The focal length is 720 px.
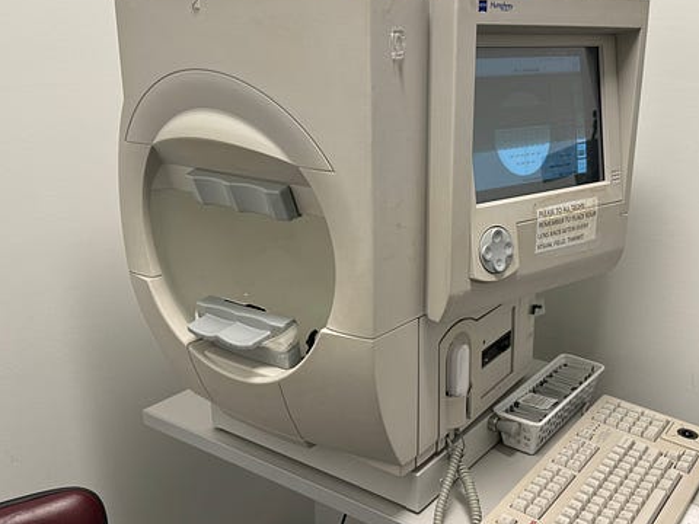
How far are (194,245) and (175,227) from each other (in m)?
0.04

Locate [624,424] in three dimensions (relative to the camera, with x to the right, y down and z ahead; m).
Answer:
(0.45, 0.26, 1.13)

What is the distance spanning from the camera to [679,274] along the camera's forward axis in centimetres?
128

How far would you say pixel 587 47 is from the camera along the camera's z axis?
982mm

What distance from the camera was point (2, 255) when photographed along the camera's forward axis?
4.31ft

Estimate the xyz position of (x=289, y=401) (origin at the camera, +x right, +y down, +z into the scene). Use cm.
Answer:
(-8, 18, 95)

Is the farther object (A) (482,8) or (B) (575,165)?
(B) (575,165)

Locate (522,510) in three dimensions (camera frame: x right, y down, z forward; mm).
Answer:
(229, 329, 935)

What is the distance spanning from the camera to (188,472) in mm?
1722

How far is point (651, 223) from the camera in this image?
1295 mm

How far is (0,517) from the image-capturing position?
1043 mm

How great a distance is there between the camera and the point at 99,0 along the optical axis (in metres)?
1.34

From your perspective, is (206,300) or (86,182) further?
(86,182)

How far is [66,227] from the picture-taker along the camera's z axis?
139 cm

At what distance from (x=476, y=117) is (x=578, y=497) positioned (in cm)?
53

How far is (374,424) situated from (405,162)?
320mm

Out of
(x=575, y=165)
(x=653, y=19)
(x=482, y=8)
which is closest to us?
(x=482, y=8)

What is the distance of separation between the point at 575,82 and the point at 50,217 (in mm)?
953

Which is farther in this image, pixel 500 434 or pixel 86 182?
pixel 86 182

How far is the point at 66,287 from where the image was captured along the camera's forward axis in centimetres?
141

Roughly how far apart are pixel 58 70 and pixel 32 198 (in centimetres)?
23

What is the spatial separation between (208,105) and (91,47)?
1.92 ft

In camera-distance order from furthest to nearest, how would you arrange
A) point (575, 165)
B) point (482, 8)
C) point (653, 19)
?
1. point (653, 19)
2. point (575, 165)
3. point (482, 8)
